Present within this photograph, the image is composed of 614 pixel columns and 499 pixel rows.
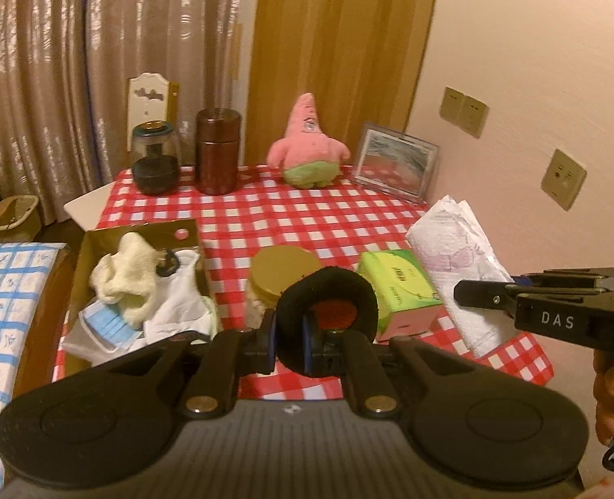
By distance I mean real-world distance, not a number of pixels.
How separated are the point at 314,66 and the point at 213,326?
2.253ft

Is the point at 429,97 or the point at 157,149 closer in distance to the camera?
the point at 157,149

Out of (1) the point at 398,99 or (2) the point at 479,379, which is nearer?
(2) the point at 479,379

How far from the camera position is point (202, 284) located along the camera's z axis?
0.472 meters

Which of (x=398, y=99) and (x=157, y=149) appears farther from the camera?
(x=398, y=99)

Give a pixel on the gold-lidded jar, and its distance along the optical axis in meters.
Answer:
(285,266), 0.372 meters

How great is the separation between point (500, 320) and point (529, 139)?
519 millimetres

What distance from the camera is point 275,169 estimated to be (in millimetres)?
842

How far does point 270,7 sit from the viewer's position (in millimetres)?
571

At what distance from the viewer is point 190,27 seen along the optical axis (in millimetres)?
1128

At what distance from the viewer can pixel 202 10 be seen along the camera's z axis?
108.0cm

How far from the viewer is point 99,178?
1498 mm

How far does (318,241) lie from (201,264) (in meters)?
0.247

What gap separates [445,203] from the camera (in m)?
0.219

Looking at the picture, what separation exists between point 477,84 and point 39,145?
2.132 m

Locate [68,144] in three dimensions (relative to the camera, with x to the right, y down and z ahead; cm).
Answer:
(-137.4, -60.5, 128.2)

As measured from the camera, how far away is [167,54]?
3.996 feet

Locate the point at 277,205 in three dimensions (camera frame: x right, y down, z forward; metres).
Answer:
(-0.070, -0.104, 0.714)
